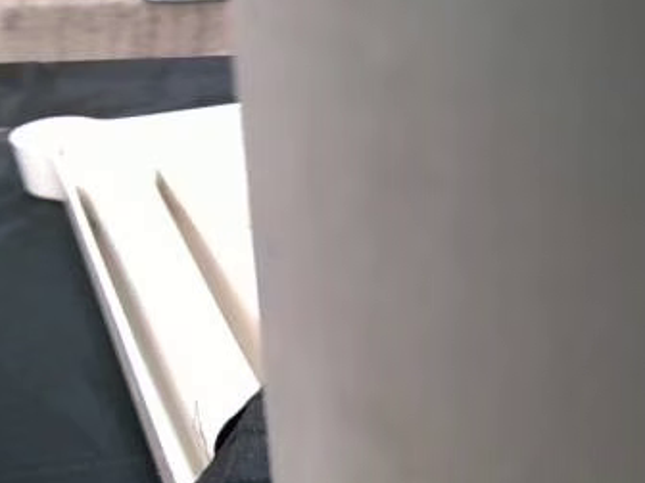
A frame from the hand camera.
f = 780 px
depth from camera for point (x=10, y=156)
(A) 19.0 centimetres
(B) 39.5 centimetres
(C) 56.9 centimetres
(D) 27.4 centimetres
C
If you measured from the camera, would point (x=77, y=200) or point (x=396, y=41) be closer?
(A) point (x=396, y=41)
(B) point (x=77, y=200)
A
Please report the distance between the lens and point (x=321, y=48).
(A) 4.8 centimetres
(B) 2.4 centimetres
A
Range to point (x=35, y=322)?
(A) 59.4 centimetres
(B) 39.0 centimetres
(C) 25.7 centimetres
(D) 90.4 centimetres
B
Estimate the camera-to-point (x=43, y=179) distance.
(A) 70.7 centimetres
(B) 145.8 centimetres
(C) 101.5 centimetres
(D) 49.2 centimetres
D
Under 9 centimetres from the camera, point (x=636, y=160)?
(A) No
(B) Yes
B
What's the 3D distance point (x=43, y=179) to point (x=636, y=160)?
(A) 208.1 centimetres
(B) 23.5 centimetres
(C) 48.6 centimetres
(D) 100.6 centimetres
C
